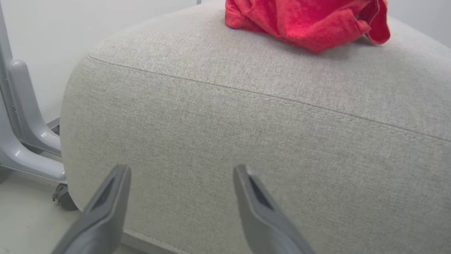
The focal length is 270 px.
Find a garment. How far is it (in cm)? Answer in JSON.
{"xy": [310, 1], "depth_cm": 25.7}
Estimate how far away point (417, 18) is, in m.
1.051
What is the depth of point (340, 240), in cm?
24.8
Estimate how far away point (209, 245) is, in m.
0.318
